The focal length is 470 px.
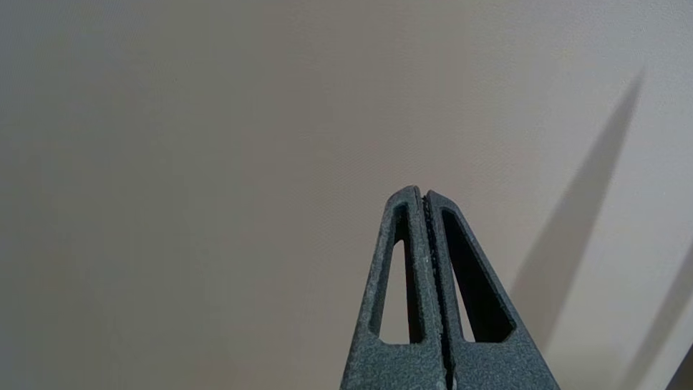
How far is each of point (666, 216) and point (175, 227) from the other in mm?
514

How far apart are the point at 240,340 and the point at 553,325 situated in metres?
0.388

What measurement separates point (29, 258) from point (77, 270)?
1.86 inches

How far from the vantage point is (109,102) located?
16.45 inches

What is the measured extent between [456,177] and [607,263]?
217mm

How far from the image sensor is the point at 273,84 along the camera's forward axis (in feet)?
1.330

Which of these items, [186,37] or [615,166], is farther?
[615,166]

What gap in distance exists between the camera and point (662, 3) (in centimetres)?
36.0

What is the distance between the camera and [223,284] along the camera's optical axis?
0.524m

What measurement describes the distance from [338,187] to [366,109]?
8.3 cm

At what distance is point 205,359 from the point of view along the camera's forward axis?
0.592m

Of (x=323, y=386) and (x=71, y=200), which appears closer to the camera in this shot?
(x=71, y=200)

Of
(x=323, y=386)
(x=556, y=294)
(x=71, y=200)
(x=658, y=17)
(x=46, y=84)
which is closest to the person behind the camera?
(x=658, y=17)

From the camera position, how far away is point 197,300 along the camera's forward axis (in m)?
0.538

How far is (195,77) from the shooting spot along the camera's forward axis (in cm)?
40.5

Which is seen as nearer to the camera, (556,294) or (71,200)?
(71,200)

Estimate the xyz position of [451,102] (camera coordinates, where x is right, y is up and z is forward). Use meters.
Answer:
(0.093, 0.081, 0.409)

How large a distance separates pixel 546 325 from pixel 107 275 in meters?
0.516

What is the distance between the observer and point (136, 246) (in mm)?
499

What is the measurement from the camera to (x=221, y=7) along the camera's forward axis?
0.375m

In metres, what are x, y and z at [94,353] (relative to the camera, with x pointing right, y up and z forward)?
(-0.314, -0.198, 0.589)

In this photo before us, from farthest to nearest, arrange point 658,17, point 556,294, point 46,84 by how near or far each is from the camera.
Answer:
point 556,294 > point 46,84 > point 658,17

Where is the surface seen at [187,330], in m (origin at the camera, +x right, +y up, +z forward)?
(-0.190, -0.164, 0.564)
